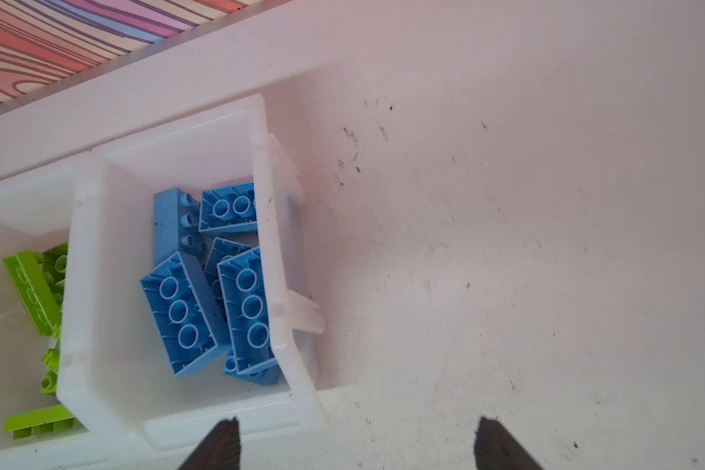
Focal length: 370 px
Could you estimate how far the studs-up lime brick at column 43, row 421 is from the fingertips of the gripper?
257 millimeters
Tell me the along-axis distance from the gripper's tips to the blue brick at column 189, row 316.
116 millimeters
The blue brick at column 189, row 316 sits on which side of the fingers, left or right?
left
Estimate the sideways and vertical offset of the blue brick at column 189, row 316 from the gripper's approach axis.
left 96 millimeters, down 55 millimeters
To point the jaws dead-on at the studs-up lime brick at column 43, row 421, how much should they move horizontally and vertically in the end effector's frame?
left 200 millimeters, down 124 millimeters
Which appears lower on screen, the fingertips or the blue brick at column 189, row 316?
the fingertips
